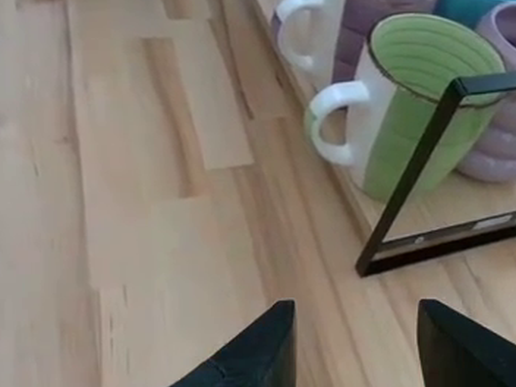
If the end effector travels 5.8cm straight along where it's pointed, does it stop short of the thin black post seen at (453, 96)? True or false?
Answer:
True.
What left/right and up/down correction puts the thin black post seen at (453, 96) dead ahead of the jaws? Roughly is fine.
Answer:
5cm right; 4cm up.
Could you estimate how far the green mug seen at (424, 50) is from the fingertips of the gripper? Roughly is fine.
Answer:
Roughly 24cm.
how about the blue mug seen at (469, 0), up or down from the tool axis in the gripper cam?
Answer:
Up.
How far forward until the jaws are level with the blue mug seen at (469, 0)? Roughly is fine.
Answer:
Roughly 28cm.
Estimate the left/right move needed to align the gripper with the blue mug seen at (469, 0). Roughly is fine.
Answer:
10cm right.
